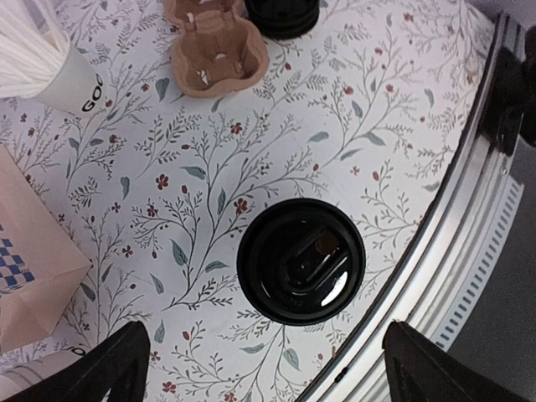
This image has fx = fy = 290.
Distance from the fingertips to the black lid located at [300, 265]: three inches.
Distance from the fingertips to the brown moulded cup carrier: thirteen inches.
